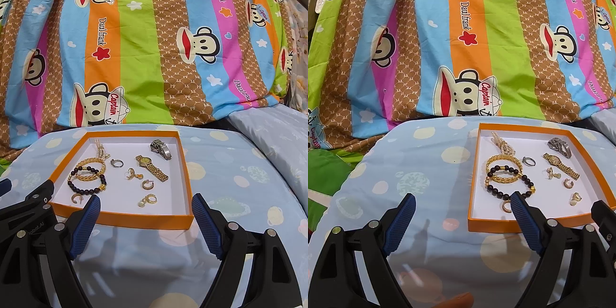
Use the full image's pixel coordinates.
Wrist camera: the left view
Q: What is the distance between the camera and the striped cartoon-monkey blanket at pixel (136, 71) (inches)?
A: It's roughly 17.9 inches from the lens.
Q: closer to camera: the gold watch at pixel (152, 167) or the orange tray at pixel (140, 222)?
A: The orange tray, I think.
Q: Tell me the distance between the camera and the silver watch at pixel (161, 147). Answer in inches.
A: About 11.1 inches from the camera.
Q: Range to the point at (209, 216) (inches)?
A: Somewhere near 3.1 inches.
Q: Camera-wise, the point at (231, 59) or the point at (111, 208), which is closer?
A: Closer: the point at (111, 208)
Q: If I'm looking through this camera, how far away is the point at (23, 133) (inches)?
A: Looks like 17.3 inches.
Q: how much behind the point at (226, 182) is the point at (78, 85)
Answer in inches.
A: By about 7.7 inches.
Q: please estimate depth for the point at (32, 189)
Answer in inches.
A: 7.9 inches or so.
